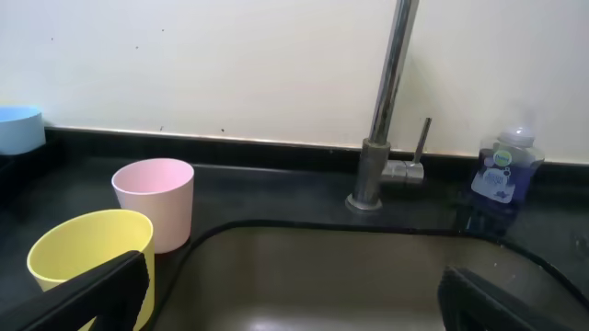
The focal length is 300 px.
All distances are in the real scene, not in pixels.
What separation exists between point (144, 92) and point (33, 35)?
0.517 ft

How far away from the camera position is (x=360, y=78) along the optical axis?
45.1 centimetres

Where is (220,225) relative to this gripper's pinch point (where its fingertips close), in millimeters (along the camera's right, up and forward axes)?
(-89, -35, 270)

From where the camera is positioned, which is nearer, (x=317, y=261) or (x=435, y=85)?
(x=317, y=261)

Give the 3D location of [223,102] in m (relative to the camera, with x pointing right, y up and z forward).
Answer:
(-0.108, 0.102, 0.465)

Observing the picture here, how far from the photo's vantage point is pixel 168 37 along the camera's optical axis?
0.422m

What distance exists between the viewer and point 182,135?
0.483m

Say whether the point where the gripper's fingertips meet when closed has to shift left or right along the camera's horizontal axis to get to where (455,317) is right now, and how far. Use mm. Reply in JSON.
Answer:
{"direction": "right", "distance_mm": 47}

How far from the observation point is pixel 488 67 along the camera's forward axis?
1.478ft

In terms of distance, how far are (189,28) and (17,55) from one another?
252 millimetres

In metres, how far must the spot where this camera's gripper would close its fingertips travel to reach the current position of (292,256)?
0.311

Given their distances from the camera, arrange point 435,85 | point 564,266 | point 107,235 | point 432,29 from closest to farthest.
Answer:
point 107,235, point 564,266, point 432,29, point 435,85

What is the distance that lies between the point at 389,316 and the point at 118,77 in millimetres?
537

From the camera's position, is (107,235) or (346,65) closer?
(107,235)

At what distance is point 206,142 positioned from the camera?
479mm

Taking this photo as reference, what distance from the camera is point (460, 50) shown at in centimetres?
43.8

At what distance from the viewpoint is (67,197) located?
0.393m

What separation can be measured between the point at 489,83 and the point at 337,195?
0.292 m

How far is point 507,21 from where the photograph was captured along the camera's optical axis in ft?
1.385

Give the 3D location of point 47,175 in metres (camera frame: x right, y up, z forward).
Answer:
(-0.356, -0.010, 0.433)

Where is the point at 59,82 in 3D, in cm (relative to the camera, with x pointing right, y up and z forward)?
(-34.9, 12.9, 44.6)

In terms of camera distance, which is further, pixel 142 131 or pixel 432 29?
pixel 142 131

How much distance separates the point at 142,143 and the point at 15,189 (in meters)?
0.164

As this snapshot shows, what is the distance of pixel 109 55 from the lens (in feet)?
1.415

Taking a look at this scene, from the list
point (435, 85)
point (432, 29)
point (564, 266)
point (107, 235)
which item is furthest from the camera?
point (435, 85)

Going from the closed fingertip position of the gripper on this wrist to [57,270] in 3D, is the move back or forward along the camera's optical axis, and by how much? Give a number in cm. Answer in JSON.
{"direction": "forward", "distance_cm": 11.6}

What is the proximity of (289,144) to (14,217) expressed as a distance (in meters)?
0.362
